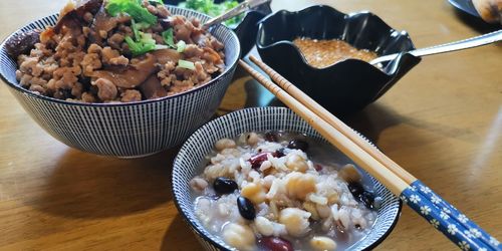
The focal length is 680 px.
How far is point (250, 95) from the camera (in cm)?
51.4
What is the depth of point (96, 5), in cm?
42.8
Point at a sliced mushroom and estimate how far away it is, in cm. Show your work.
Location: (130, 73)
Opposite edges: (92, 76), (155, 67)
Size in pixels = √((155 − 92)² + (76 − 67)²) = 64 px
True size ≈ 3.8 cm
Distance from the camera = focal length × true size / size in pixels = 680 × 3.8 / 64 = 40.4 cm
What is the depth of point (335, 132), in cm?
38.4
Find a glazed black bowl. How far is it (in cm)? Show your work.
Location: (338, 75)
Opposite edges: (258, 37), (407, 71)
Size in pixels = √((407 − 258)² + (71 − 37)²) = 153 px
True size ≈ 10.6 cm
Distance from the camera = focal length × true size / size in pixels = 680 × 10.6 / 153 = 47.1 cm
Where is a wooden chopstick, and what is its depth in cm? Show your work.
Location: (333, 135)
Opposite edges: (239, 60), (404, 189)
Size in pixels = √((404 − 239)² + (189 − 60)²) = 209 px
True size ≈ 11.3 cm
Distance from the camera = focal length × true size / size in pixels = 680 × 11.3 / 209 = 36.8 cm
